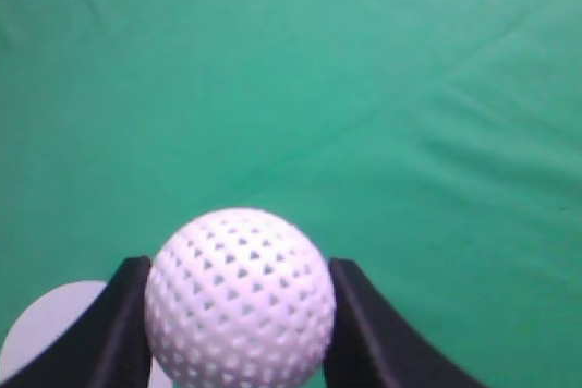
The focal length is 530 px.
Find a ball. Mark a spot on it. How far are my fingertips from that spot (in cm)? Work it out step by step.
Where the fingertips would meet: pixel (243, 302), depth ≈ 12.0 cm
Ball: pixel (241, 296), depth ≈ 9.0 cm
Ahead = object depth − fingertip depth = 9.0 − 12.0 = -3.0 cm
Right of the fingertips ≈ -0.1 cm
Down from the fingertips ≈ -0.9 cm
Distance = √(ahead² + right² + down²) = √((-3.0)² + (-0.1)² + (-0.9)²) = 3.1 cm
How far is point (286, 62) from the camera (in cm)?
37.1
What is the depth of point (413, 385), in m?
0.073
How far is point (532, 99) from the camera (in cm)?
32.0
